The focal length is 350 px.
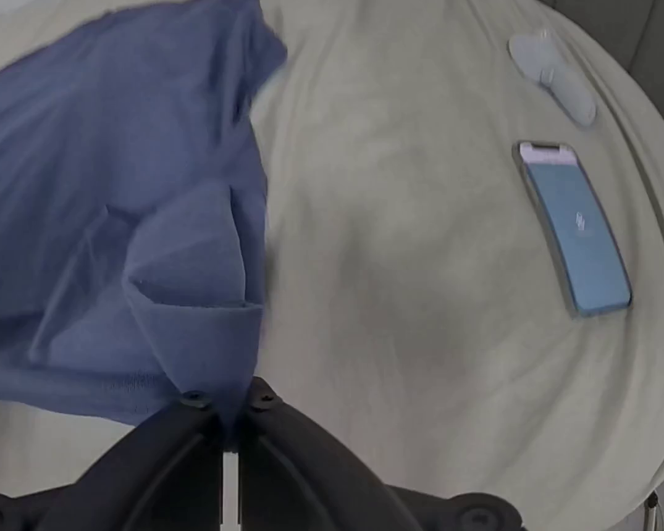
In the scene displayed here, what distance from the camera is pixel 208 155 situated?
0.736 feet

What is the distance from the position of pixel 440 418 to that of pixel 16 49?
2.347ft

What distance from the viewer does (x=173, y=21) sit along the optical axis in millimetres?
285

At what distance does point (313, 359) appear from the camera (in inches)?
7.20

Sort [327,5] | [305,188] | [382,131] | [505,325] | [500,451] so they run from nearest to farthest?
[500,451] → [505,325] → [305,188] → [382,131] → [327,5]

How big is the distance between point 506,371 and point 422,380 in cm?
5.3

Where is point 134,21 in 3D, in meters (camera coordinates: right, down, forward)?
(-0.206, -0.279, 0.287)

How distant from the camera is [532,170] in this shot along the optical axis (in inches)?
9.88

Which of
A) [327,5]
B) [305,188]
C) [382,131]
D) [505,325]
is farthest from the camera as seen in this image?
[327,5]

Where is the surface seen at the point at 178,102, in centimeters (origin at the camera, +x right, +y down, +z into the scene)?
(-12.0, -13.4, 24.5)

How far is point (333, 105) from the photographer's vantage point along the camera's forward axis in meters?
0.27

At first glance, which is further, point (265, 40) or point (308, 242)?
point (265, 40)

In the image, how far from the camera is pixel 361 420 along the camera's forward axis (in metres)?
0.17

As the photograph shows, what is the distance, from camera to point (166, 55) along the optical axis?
0.27 metres

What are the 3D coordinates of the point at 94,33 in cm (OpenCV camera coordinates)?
(-26.7, -28.1, 28.7)

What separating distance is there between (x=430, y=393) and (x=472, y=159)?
0.560 feet

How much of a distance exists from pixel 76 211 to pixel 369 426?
22.5 cm

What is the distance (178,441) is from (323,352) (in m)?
0.12

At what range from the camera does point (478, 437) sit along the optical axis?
17.1 centimetres

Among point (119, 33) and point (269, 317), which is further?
point (119, 33)

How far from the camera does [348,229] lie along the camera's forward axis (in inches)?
8.63

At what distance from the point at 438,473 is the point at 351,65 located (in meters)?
0.32

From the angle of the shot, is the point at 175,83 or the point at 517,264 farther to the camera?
the point at 175,83
